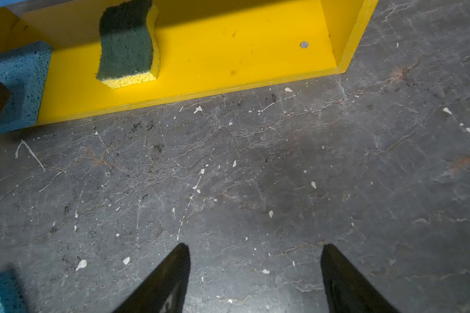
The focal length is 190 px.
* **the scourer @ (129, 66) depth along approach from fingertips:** 7.1 inches
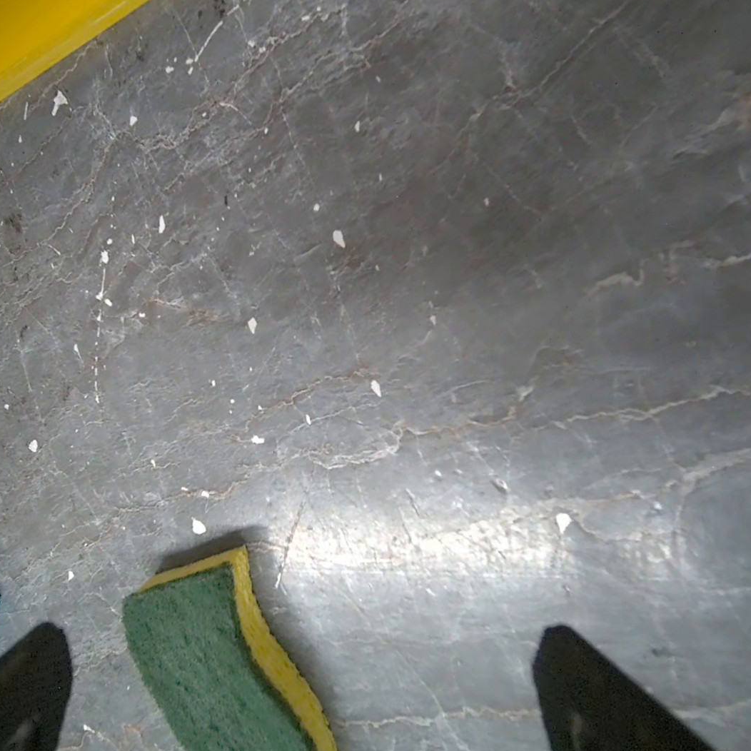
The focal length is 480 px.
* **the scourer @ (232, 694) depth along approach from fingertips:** 2.6 inches
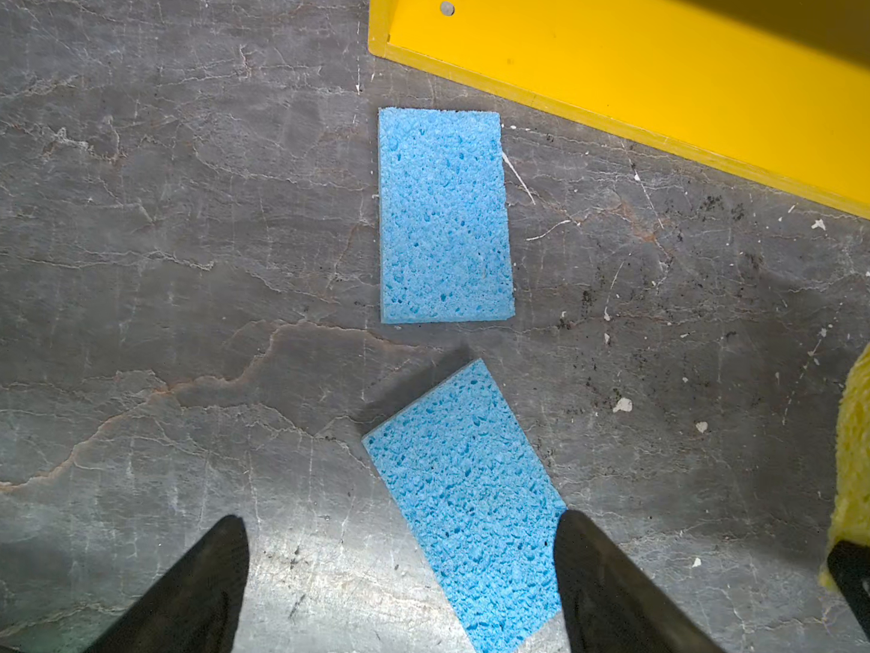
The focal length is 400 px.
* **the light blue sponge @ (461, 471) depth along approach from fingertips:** 3.6 inches
